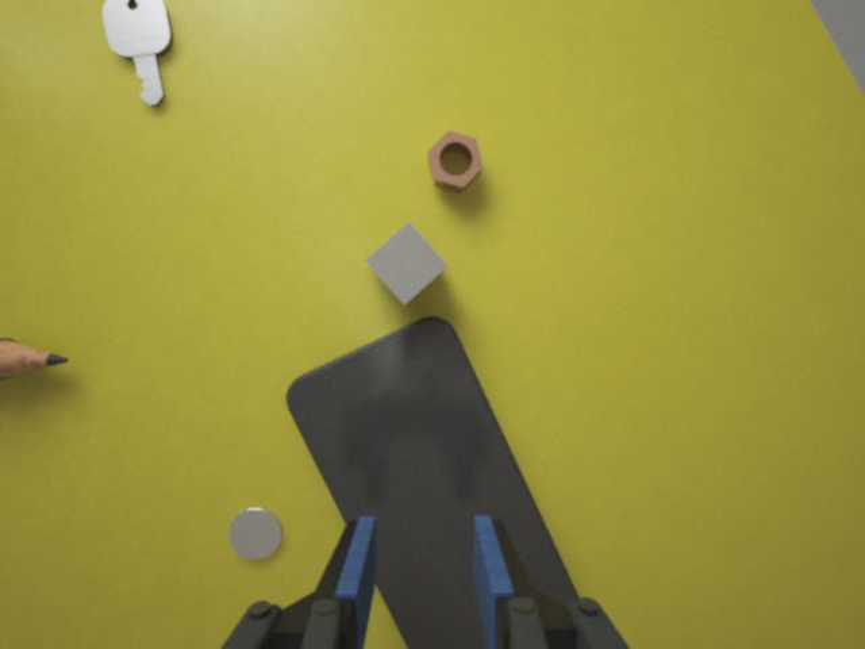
Point (361,204), relative to the gripper: left side or right side?
Options: right | left
left
sideways + vertical offset from gripper axis to the phone
Answer in meters.
Left 0.001 m; up 0.014 m.
what in-plane offset gets the end effector aligned with the key in the wrist cam view
Options: left 0.108 m; up 0.183 m | right 0.108 m; up 0.183 m | left 0.108 m; down 0.183 m | right 0.108 m; down 0.183 m
left 0.108 m; up 0.183 m
Would the phone remain out ahead of the end effector after it moves 0.015 m forward?
Options: No | Yes
Yes
